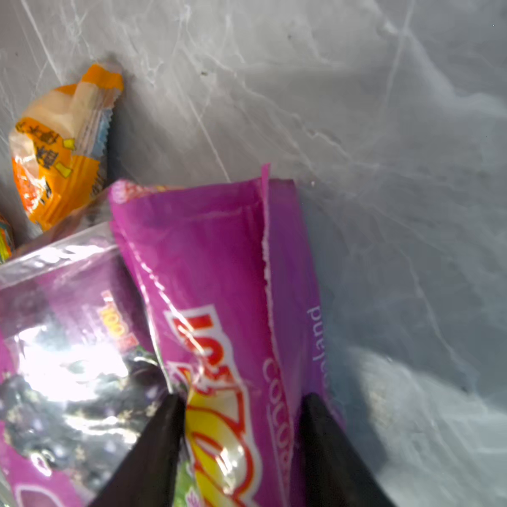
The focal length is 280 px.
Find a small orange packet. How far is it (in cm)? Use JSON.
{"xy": [58, 138], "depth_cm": 12.0}
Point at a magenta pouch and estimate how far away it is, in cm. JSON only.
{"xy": [247, 365], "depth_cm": 6.8}
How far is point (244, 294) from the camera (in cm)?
7.0
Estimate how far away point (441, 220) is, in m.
0.09
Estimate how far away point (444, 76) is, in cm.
8.5
